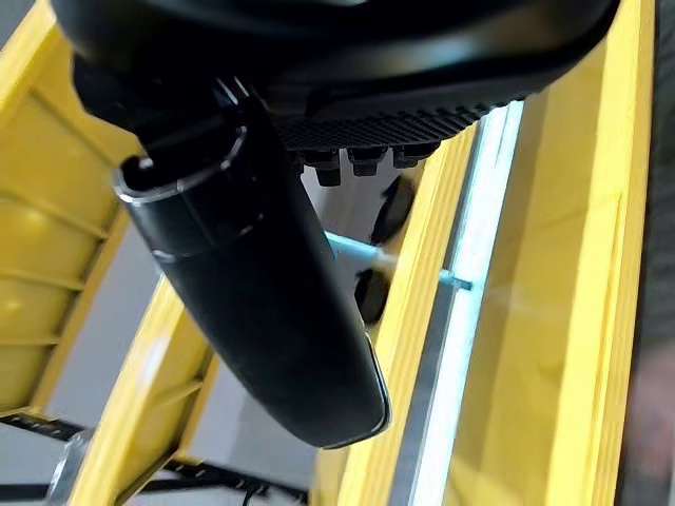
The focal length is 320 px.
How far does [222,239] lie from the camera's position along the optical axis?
50mm

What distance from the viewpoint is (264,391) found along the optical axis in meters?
0.067

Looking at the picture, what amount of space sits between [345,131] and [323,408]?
61 mm

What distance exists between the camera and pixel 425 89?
5.1 centimetres

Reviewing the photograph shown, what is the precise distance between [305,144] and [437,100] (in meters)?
0.030

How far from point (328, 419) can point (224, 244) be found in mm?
49

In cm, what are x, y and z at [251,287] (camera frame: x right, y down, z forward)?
(-1.5, 0.4, 5.4)

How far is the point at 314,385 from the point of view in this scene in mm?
68

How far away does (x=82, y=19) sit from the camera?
0.040 m

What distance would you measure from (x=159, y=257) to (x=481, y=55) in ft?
0.193

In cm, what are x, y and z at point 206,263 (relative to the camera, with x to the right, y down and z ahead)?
(-2.1, 0.0, 5.1)

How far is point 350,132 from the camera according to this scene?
6.6 cm

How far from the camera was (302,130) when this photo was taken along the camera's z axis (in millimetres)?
65

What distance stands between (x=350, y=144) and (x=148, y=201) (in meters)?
0.045

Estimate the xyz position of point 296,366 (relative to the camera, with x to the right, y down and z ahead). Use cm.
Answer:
(-0.8, 2.1, 6.5)

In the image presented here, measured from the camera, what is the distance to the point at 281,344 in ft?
0.201

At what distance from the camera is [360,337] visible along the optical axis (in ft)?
0.239
